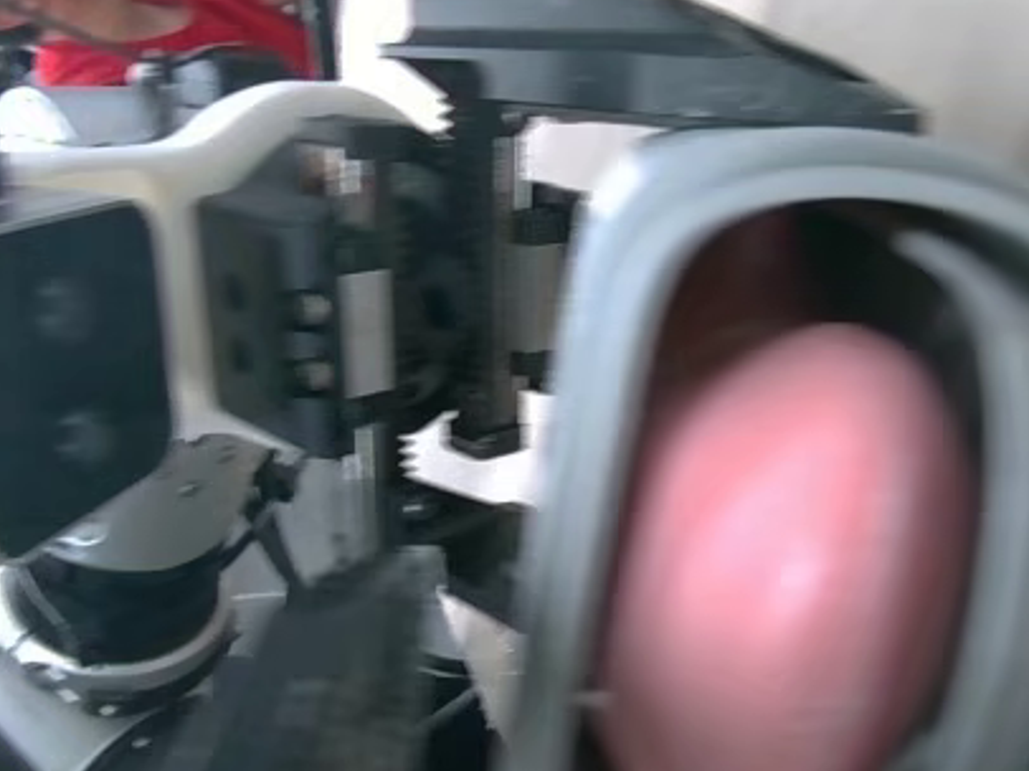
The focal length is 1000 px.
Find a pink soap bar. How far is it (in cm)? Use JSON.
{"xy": [784, 599], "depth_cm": 6.4}
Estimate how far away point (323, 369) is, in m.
0.141
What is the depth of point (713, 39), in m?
0.100
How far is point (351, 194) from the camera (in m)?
0.135
